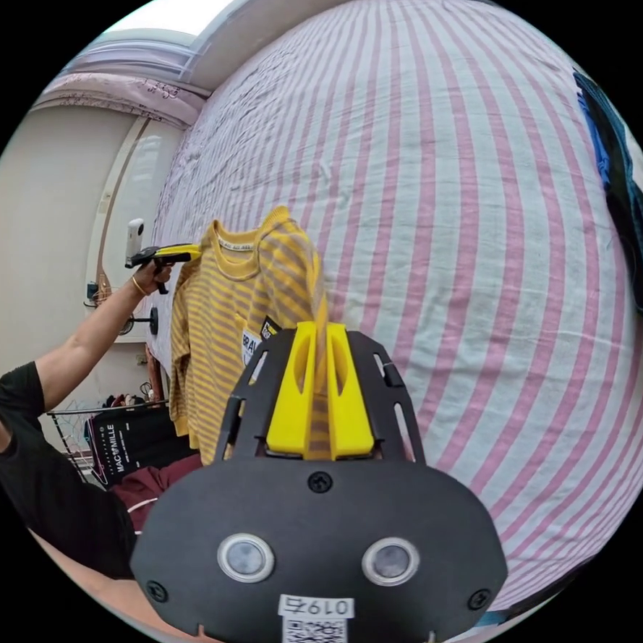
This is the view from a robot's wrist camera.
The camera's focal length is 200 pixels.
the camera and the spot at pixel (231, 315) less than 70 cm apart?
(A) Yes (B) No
A
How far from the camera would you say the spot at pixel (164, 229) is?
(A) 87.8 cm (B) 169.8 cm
A
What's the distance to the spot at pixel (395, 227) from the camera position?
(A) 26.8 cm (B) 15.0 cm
B
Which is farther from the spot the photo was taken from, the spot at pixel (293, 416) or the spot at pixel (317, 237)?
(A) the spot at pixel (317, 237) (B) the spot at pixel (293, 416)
A
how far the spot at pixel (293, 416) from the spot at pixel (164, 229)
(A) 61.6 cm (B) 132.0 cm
B
